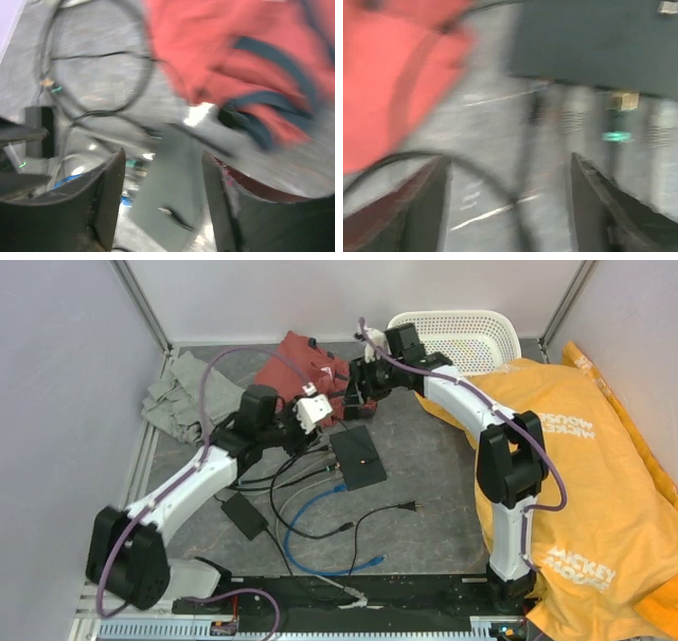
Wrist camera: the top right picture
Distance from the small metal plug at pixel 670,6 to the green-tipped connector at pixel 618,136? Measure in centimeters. roughly 9.2 cm
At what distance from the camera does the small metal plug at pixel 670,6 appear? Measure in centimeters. roughly 27.2 cm
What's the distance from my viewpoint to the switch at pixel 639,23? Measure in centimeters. roughly 27.7 cm
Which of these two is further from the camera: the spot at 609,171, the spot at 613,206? the spot at 609,171
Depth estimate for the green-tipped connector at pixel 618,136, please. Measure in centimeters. roughly 28.5 cm
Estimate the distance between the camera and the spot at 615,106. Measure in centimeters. roughly 29.5 cm
